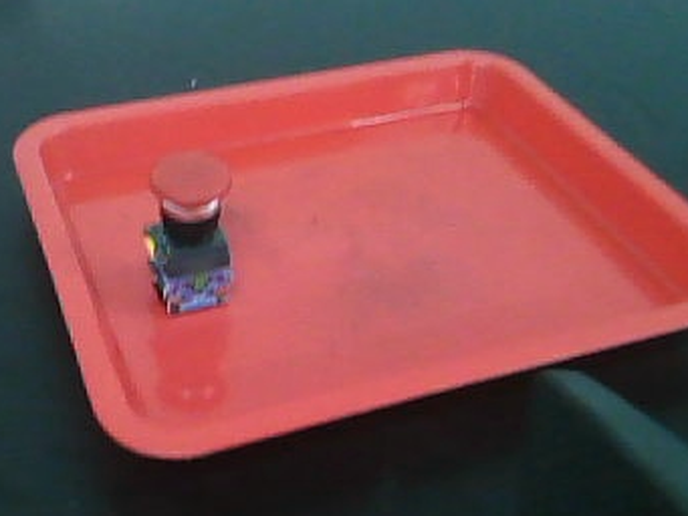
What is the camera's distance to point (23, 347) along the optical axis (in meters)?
0.466

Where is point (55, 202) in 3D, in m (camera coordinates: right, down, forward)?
(-0.150, -0.028, 0.505)

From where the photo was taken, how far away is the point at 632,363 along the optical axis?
0.504 metres

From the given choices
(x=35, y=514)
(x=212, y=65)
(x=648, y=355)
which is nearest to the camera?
(x=35, y=514)

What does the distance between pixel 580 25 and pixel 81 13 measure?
38.3 cm

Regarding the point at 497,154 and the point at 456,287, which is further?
the point at 497,154

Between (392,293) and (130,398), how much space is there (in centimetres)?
15.2

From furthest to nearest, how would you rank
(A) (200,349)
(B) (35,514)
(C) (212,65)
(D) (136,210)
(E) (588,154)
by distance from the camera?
(C) (212,65) > (E) (588,154) > (D) (136,210) > (A) (200,349) > (B) (35,514)

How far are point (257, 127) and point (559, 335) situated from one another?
0.781ft

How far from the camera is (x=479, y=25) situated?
30.44 inches

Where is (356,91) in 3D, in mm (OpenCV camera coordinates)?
(8, -106, 637)

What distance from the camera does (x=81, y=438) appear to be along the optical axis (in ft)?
1.408

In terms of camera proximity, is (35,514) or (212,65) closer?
(35,514)

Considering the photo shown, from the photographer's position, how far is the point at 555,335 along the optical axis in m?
0.469

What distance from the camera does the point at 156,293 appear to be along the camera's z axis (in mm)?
502

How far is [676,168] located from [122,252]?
0.345m

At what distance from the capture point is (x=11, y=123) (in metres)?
0.614

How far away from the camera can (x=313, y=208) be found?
0.571 meters

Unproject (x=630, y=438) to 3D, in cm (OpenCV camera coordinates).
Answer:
(2.8, 1.8, 10.5)

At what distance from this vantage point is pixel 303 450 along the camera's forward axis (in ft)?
1.448

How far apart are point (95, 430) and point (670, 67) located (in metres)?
0.507

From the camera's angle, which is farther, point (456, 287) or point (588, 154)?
point (588, 154)

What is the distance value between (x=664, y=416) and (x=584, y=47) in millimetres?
358
